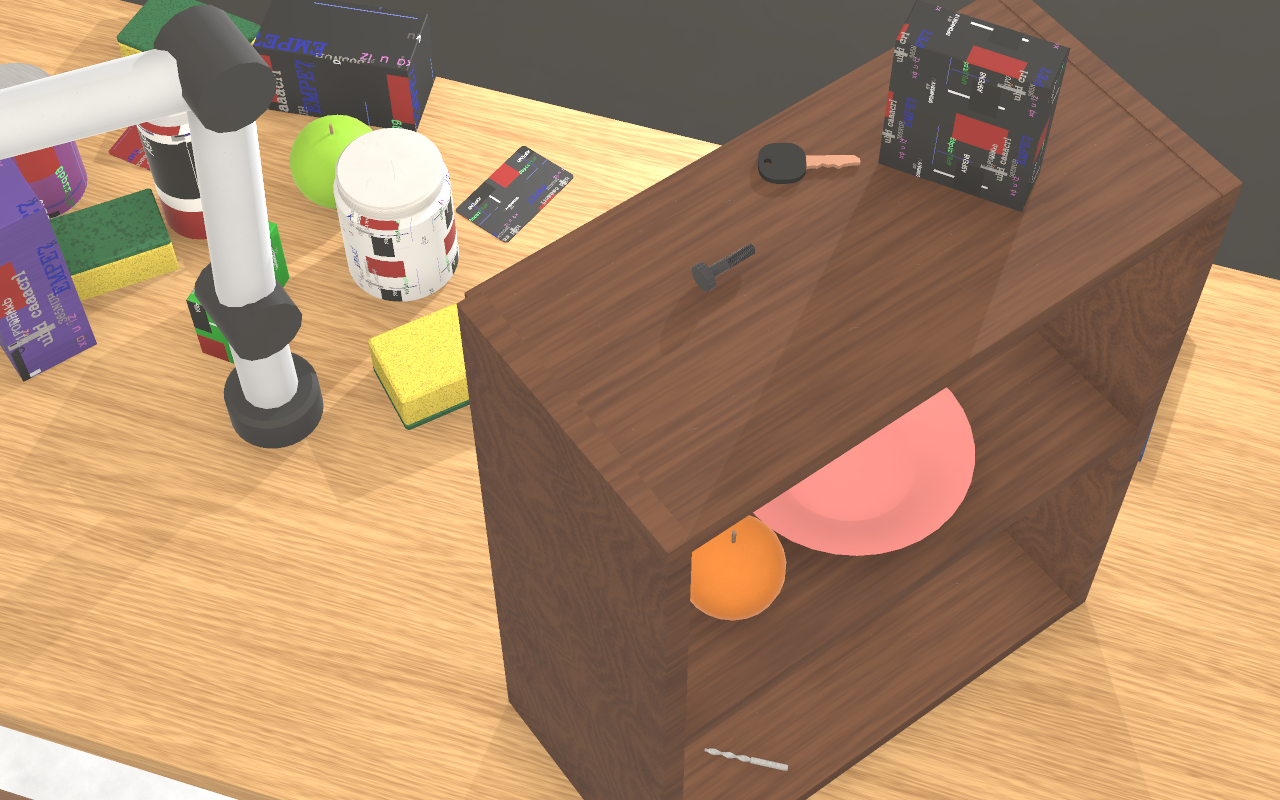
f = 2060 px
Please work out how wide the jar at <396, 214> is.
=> approx. 0.08 m
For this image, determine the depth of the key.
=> approx. 1.06 m
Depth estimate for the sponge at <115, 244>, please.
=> approx. 1.56 m
